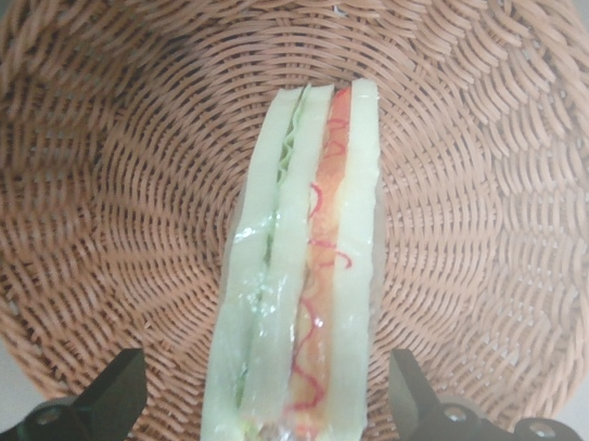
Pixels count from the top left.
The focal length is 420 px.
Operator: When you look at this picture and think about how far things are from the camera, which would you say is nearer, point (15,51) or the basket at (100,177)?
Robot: point (15,51)
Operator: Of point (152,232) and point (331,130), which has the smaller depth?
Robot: point (331,130)
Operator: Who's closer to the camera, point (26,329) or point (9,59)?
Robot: point (9,59)
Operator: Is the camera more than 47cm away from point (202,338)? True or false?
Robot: false
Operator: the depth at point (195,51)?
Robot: 21cm
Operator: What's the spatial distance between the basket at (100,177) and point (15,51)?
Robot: 7cm
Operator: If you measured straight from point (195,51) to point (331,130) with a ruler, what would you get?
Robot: 8cm
